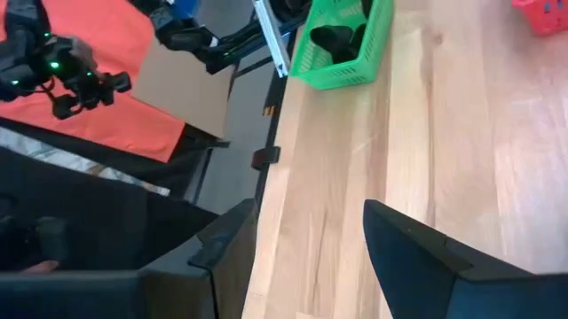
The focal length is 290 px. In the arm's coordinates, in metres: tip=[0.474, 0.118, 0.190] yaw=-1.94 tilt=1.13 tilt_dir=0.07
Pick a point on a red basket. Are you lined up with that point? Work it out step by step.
Red basket: pixel (541, 13)
Going straight down, the gripper lands at: (459, 286)
Offset right in the image ≈ 0.129 m
Offset up in the image ≈ 0.182 m
Image right, in the arm's axes = (cos(yaw), sin(yaw)) = (cos(-1.94), sin(-1.94)) = (-0.361, -0.933)
Image up, in the arm's axes = (-sin(yaw), cos(yaw)) = (0.933, -0.361)
Move = offset right × image right + offset up × image up = 0.129 × (-0.361, -0.933) + 0.182 × (0.933, -0.361) = (0.123, -0.186) m
Goal = tip + move = (0.474, 0.118) + (0.123, -0.186) = (0.597, -0.068) m
Distance to move = √(0.123² + (-0.186)²) = 0.223 m
Lined up (within 0.02 m)? 0.223 ≥ 0.02, so no
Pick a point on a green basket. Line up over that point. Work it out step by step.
Green basket: pixel (326, 75)
Going straight down, the gripper lands at: (459, 286)
Offset right in the image ≈ -0.065 m
Offset up in the image ≈ 0.257 m
Image right, in the arm's axes = (cos(yaw), sin(yaw)) = (cos(-1.94), sin(-1.94)) = (-0.361, -0.933)
Image up, in the arm's axes = (-sin(yaw), cos(yaw)) = (0.933, -0.361)
Move = offset right × image right + offset up × image up = -0.065 × (-0.361, -0.933) + 0.257 × (0.933, -0.361) = (0.263, -0.032) m
Goal = tip + move = (0.474, 0.118) + (0.263, -0.032) = (0.737, 0.086) m
Distance to move = √(0.263² + (-0.032)²) = 0.265 m
Lined up before moving (within 0.02 m)? 0.265 ≥ 0.02, so no
